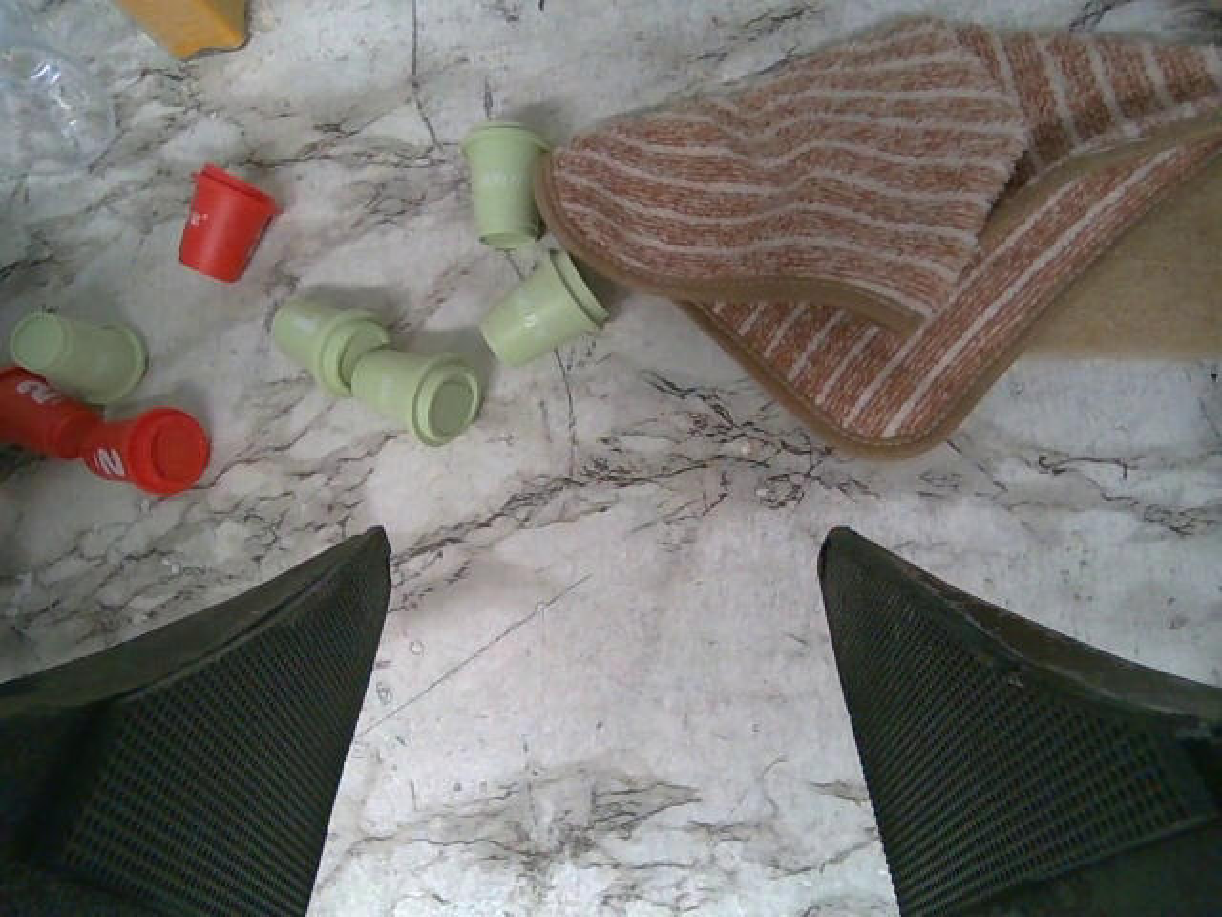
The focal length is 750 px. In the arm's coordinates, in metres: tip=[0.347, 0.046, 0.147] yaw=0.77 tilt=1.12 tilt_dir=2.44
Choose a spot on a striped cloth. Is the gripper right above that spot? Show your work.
Striped cloth: pixel (871, 220)
Going straight down, the gripper lands at: (676, 593)
Error right in the picture ≈ 0.073 m
Error up in the picture ≈ 0.116 m
Picture right, in the arm's axes = (cos(yaw), sin(yaw)) = (cos(0.77), sin(0.77)) = (0.718, 0.696)
Picture up, in the arm's axes = (-sin(yaw), cos(yaw)) = (-0.696, 0.718)
Move = error right * picture right + error up * picture up = 0.073 * (0.718, 0.696) + 0.116 * (-0.696, 0.718) = (-0.028, 0.134) m
New position = tip + move = (0.347, 0.046) + (-0.028, 0.134) = (0.319, 0.180) m
Length of the move = sqrt((-0.028)^2 + 0.134^2) = 0.137 m
Lined up (within 0.02 m)? 0.137 >= 0.02, so no
